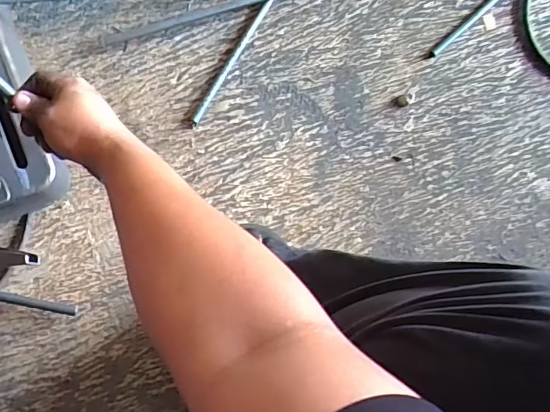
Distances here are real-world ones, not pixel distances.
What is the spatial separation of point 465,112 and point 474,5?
17.2 centimetres

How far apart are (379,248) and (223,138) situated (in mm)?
266

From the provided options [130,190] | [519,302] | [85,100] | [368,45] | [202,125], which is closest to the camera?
[519,302]

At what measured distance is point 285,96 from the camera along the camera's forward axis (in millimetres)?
685

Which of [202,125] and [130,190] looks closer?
[130,190]

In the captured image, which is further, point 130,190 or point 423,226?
point 423,226

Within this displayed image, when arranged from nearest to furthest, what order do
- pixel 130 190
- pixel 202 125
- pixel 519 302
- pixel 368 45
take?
pixel 519 302 < pixel 130 190 < pixel 202 125 < pixel 368 45

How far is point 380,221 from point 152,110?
0.352m

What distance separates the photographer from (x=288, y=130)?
0.682 meters

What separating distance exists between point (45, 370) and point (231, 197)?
31.7 centimetres

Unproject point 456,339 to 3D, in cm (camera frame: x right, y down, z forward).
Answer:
(9.1, 6.7, 25.8)

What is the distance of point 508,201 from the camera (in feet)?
2.454

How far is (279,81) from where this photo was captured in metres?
0.684

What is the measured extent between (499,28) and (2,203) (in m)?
0.748

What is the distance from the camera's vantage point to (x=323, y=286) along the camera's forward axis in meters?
0.422

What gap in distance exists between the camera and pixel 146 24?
25.43 inches

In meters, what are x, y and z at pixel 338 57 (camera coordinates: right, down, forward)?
(0.090, -0.217, 0.707)

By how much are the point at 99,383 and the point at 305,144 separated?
1.354ft

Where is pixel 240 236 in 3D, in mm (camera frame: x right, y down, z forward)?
(-24, 20, 321)

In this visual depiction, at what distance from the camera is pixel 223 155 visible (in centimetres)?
65.5

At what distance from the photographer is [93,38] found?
62.4 centimetres

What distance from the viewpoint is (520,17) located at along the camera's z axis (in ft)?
2.569

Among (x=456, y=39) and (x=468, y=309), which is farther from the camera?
(x=456, y=39)
